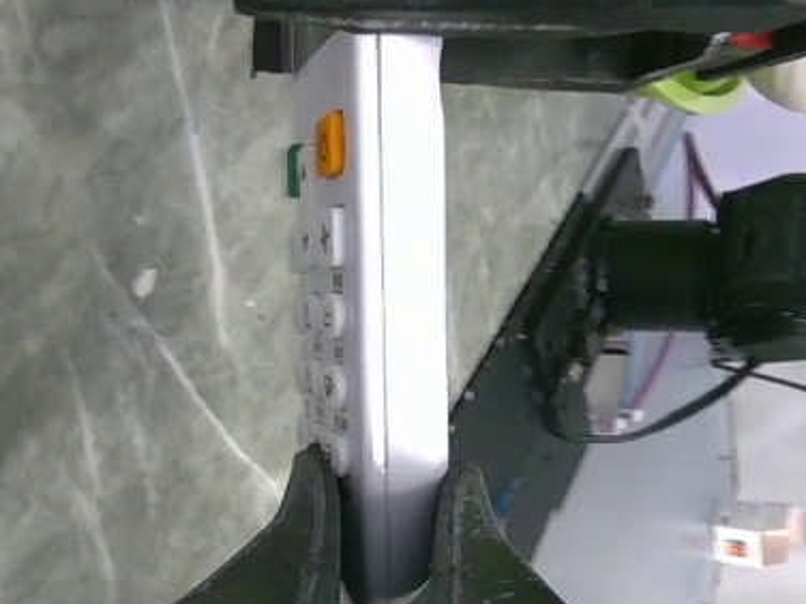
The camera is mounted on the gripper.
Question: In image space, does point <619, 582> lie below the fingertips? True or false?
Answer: True.

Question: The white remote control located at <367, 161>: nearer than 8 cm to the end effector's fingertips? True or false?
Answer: True.

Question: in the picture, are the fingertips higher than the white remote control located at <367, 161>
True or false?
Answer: False.

